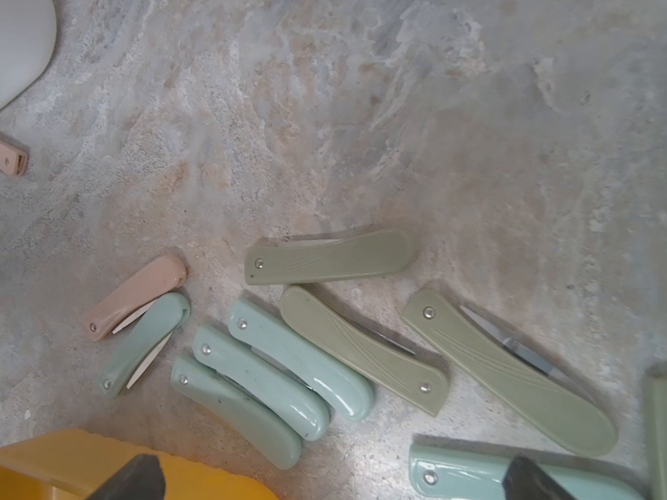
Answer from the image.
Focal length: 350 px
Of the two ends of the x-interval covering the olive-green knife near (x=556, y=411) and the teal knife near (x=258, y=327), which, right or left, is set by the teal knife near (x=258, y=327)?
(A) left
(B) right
A
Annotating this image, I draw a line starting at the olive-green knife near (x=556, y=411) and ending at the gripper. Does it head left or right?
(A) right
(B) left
B
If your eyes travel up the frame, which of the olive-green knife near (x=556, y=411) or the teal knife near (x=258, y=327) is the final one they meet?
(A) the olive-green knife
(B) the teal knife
B
